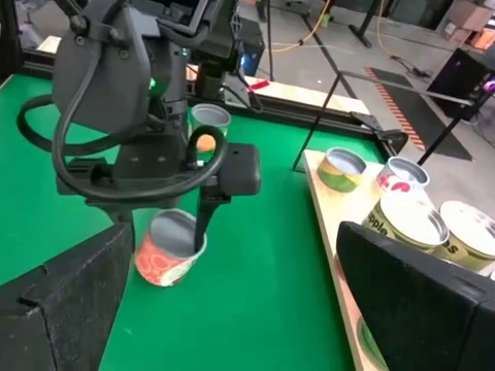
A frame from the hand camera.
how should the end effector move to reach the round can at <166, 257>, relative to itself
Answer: Left 0.052m, down 0.125m, forward 0.184m
